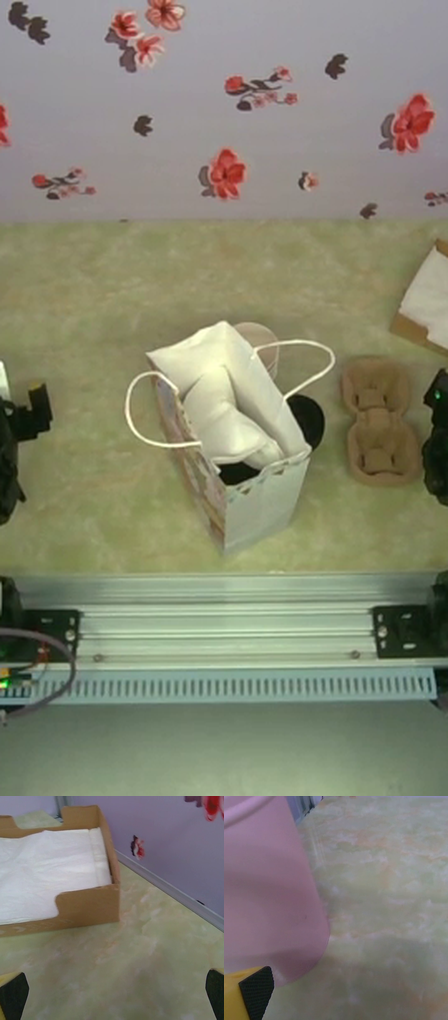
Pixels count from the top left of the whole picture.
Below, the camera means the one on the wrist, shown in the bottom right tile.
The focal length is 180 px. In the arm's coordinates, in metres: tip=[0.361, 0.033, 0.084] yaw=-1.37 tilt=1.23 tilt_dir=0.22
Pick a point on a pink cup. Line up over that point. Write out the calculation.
Pink cup: pixel (261, 889)
Going straight down, the gripper lands at: (366, 1002)
Offset right in the picture ≈ -0.051 m
Offset up in the picture ≈ 0.029 m
Picture right, in the arm's axes = (cos(yaw), sin(yaw)) = (cos(-1.37), sin(-1.37)) = (0.199, -0.980)
Picture up, in the arm's axes = (-sin(yaw), cos(yaw)) = (0.980, 0.199)
Move = offset right * picture right + offset up * picture up = -0.051 * (0.199, -0.980) + 0.029 * (0.980, 0.199) = (0.018, 0.056) m
Goal = tip + move = (0.361, 0.033) + (0.018, 0.056) = (0.379, 0.089) m
Length of the move = sqrt(0.018^2 + 0.056^2) = 0.059 m
Lined up before the move (within 0.02 m)? 0.059 >= 0.02, so no
